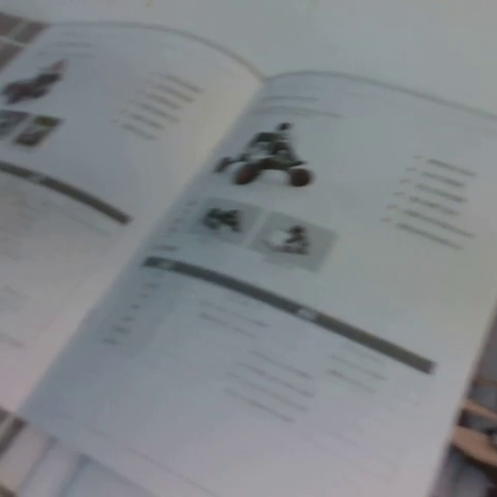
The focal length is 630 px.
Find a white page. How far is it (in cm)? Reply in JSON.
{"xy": [246, 367], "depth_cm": 31.1}
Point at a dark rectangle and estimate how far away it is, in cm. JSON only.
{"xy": [325, 321], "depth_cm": 32.5}
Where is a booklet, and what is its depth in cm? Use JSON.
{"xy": [280, 251], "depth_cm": 35.1}
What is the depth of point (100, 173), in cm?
42.5
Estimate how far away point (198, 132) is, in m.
0.45
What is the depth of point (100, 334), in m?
0.34
